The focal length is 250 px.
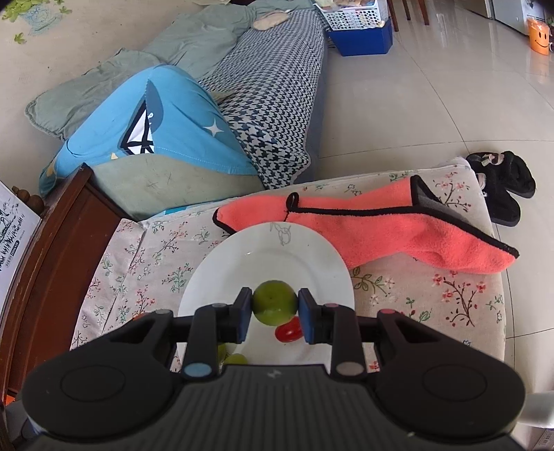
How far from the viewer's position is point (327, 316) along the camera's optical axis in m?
0.098

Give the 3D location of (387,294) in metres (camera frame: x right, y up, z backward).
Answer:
(0.104, -0.055, -0.213)

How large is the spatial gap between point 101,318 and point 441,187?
0.552 metres

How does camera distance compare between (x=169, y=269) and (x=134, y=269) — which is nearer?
(x=169, y=269)

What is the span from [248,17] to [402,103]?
1.133 metres

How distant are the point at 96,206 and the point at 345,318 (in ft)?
1.731

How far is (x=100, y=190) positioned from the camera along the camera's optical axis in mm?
458

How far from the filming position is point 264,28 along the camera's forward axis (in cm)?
106.1

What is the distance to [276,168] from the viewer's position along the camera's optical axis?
487mm

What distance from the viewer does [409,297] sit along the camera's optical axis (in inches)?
7.98

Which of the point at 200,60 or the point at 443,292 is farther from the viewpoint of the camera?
the point at 200,60

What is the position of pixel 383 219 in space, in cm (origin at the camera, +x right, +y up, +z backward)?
(9.3, 1.2, -20.3)

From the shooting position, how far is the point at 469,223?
16.3 cm

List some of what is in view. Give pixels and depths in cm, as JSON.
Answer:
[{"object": "small red tomato", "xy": [289, 331], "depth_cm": 21.4}, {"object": "green fruit", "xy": [274, 301], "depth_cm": 13.4}]

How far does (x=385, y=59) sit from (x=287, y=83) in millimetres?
968

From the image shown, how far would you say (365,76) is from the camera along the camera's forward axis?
1.080 metres

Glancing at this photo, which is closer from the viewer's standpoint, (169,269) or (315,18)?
(169,269)

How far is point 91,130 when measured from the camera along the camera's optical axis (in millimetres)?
324
